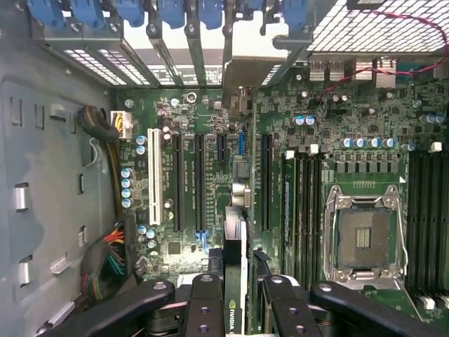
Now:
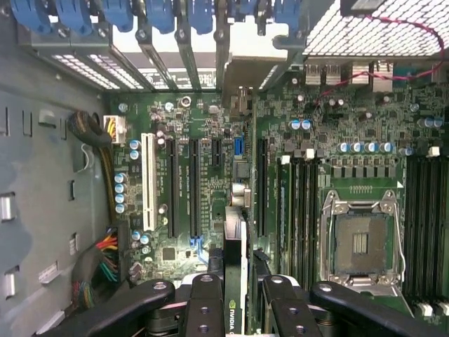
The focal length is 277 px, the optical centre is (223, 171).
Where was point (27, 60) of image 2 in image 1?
[40, 54]
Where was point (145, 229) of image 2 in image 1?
[151, 223]
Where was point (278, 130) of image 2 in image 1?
[282, 125]
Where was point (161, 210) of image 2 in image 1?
[166, 205]
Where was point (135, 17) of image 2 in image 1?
[145, 12]
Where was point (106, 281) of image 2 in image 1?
[113, 274]
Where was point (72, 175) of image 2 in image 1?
[81, 168]
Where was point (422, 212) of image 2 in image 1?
[424, 207]
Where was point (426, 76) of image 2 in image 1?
[428, 71]
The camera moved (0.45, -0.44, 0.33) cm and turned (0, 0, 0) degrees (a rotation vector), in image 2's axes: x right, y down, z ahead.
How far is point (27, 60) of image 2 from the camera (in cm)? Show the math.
Match in image 1: (40, 54)
Lens distortion: small
Corrected for the turn = (40, 54) rotated by (0, 0, 0) degrees = (40, 54)
Disparity in x = 40 - 27 = 13 px
Pixels from centre = 40 - 223 = -183 px
Depth = (focal length · move right - pixels from centre · move ahead) / disparity = (277 · 0.45 - (-183) · 0.33) / 13 = (124.65 - (-60.39)) / 13 = 185.04 / 13 = 14.2 cm
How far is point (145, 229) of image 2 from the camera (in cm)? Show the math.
Match in image 1: (151, 223)
Lens distortion: small
Corrected for the turn = (151, 223) rotated by (0, 0, 0) degrees = (151, 223)
Disparity in x = 151 - 145 = 6 px, too small to triangulate
Estimated depth ≈ 24.1 cm
